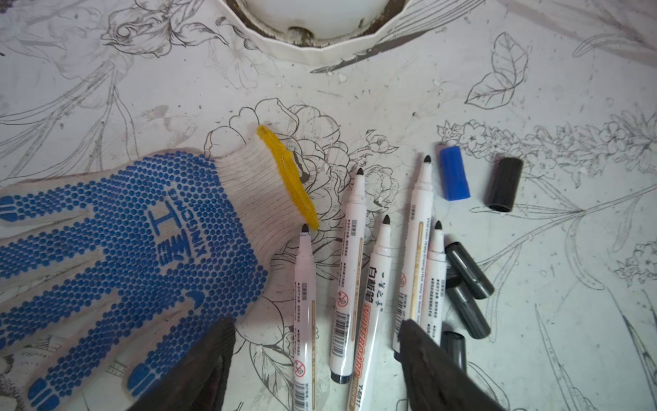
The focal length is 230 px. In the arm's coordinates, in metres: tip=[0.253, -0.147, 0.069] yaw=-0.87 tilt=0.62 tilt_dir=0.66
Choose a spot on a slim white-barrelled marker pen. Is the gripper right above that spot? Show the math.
Slim white-barrelled marker pen: pixel (304, 264)
Spot straight below the gripper: (310, 302)
Offset right in the image ≈ -0.003 m
Offset up in the image ≈ 0.021 m
Image right, in the arm's axes = (cos(yaw), sin(yaw)) = (cos(-0.87), sin(-0.87)) = (0.645, -0.764)
Image up, in the arm's axes = (-sin(yaw), cos(yaw)) = (0.764, 0.645)
Move = offset right × image right + offset up × image up = -0.003 × (0.645, -0.764) + 0.021 × (0.764, 0.645) = (0.014, 0.016) m
Goal = tip + move = (0.253, -0.147) + (0.014, 0.016) = (0.267, -0.131) m
Distance to move = √(0.014² + 0.016²) = 0.021 m
Lined up (within 0.02 m)? 0.021 ≥ 0.02, so no
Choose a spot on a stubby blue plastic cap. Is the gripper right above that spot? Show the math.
Stubby blue plastic cap: pixel (457, 191)
Spot straight below the gripper: (310, 302)
Offset right in the image ≈ 0.099 m
Offset up in the image ≈ 0.065 m
Image right, in the arm's axes = (cos(yaw), sin(yaw)) = (cos(-0.87), sin(-0.87)) = (0.645, -0.764)
Image up, in the arm's axes = (-sin(yaw), cos(yaw)) = (0.764, 0.645)
Move = offset right × image right + offset up × image up = 0.099 × (0.645, -0.764) + 0.065 × (0.764, 0.645) = (0.114, -0.034) m
Goal = tip + move = (0.253, -0.147) + (0.114, -0.034) = (0.367, -0.181) m
Distance to move = √(0.114² + (-0.034)²) = 0.119 m
Lined up (within 0.02 m)? 0.119 ≥ 0.02, so no
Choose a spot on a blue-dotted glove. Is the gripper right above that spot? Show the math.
Blue-dotted glove: pixel (149, 254)
Spot straight below the gripper: (310, 302)
Offset right in the image ≈ -0.104 m
Offset up in the image ≈ 0.027 m
Image right, in the arm's axes = (cos(yaw), sin(yaw)) = (cos(-0.87), sin(-0.87)) = (0.645, -0.764)
Image up, in the arm's axes = (-sin(yaw), cos(yaw)) = (0.764, 0.645)
Move = offset right × image right + offset up × image up = -0.104 × (0.645, -0.764) + 0.027 × (0.764, 0.645) = (-0.046, 0.097) m
Goal = tip + move = (0.253, -0.147) + (-0.046, 0.097) = (0.207, -0.050) m
Distance to move = √((-0.046)² + 0.097²) = 0.107 m
Lined up (within 0.02 m)? 0.107 ≥ 0.02, so no
